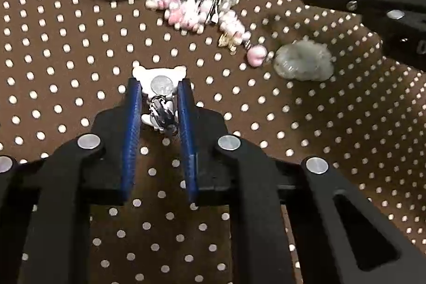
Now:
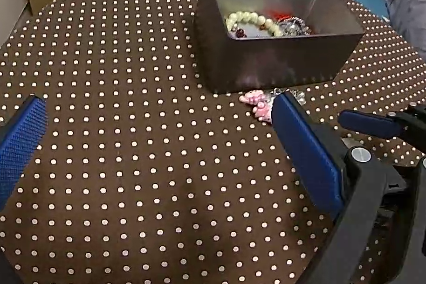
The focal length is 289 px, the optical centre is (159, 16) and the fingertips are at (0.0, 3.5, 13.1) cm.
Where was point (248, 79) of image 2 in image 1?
out of view
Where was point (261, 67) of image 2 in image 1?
out of view
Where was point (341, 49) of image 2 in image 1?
out of view
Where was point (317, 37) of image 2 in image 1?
out of view
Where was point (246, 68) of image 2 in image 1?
out of view
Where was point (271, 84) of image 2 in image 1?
out of view
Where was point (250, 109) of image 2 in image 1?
[160, 15]
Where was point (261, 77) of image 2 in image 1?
out of view
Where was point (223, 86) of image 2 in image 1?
out of view
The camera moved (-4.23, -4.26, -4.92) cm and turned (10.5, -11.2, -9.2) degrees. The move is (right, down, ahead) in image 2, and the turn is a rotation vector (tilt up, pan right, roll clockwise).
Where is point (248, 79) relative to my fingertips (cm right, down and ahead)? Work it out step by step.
In image 1: out of view, so can't triangulate
Depth ≈ 22.9 cm
Right of the camera ≈ 7.4 cm
Down from the camera ≈ 5.2 cm
From the fingertips = (right, down, depth) - fingertips = (7.4, 5.2, 22.9) - (0.0, 3.5, 13.1) = (7.4, 1.7, 9.8) cm
Would closing now pinch that exact spot? no
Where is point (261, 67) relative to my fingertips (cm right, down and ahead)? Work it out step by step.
In image 1: out of view, so can't triangulate
Depth ≈ 22.1 cm
Right of the camera ≈ 8.3 cm
Down from the camera ≈ 4.2 cm
From the fingertips = (right, down, depth) - fingertips = (8.3, 4.2, 22.1) - (0.0, 3.5, 13.1) = (8.3, 0.7, 9.0) cm
Would closing now pinch that exact spot? no
